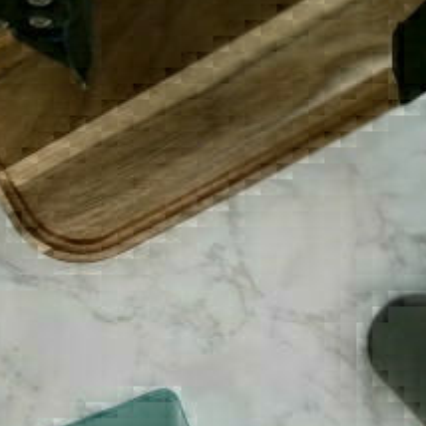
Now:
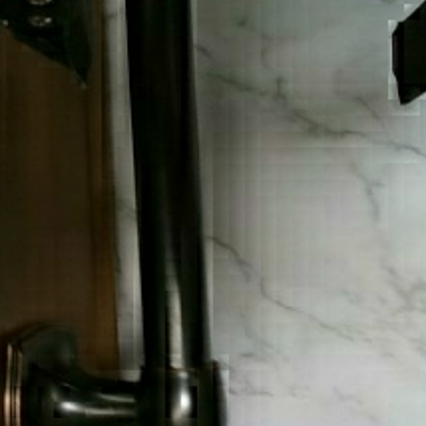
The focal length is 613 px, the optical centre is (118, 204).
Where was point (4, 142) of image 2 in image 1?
out of view
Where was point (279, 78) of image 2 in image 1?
out of view
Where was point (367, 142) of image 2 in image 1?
out of view
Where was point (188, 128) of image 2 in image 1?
out of view
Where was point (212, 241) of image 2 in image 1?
out of view
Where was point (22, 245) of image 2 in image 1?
out of view
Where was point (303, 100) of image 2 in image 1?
out of view
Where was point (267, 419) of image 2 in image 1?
out of view
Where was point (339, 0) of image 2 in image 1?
out of view
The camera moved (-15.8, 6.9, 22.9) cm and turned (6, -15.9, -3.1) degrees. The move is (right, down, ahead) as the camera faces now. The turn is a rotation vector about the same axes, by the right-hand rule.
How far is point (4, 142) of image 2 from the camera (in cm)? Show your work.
Same point in image 1: out of view, so can't triangulate
Estimated depth ≈ 19.5 cm
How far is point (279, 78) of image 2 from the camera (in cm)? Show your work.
Same point in image 1: out of view, so can't triangulate
Estimated depth ≈ 26.4 cm
